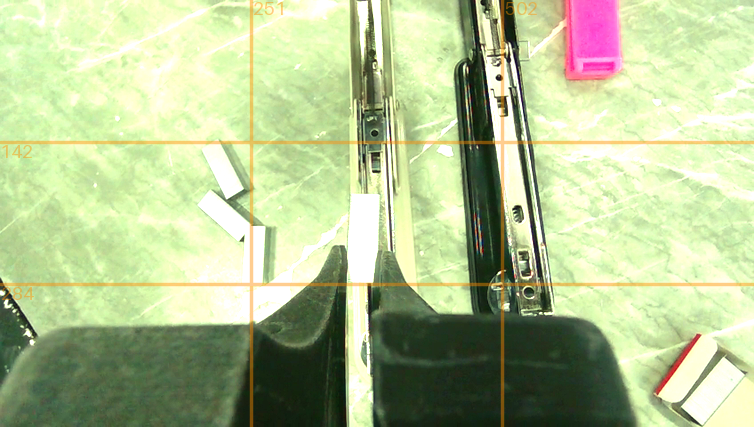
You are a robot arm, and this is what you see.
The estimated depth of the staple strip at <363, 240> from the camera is 6 inches.
